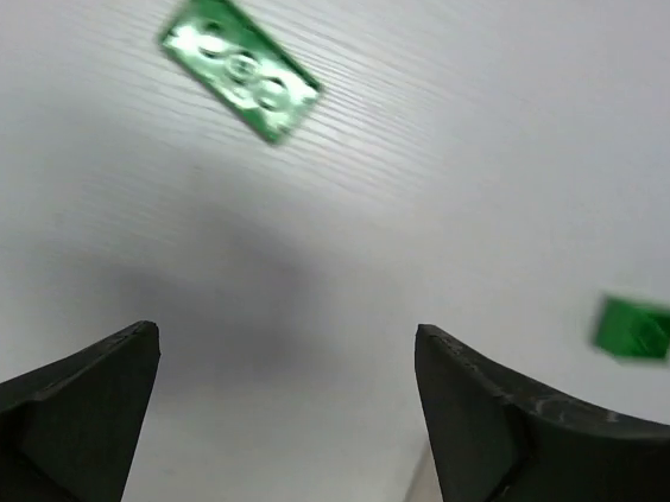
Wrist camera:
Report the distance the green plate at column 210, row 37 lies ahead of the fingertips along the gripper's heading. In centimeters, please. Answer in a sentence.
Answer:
Depth-wise, along the approach, the green plate at column 210, row 37 lies in front of the fingers by 12.0 centimeters.
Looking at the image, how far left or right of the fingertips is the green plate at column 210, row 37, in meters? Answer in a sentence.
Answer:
Lining my fingers up with the green plate at column 210, row 37 takes a sideways move of 0.033 meters left.
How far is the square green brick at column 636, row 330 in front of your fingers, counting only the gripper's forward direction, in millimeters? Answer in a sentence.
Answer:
The approach-axis offset between the TCP and the square green brick at column 636, row 330 is 57 millimeters.
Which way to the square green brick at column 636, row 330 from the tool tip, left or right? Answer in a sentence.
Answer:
With respect to the fingers, the square green brick at column 636, row 330 is located on the right.
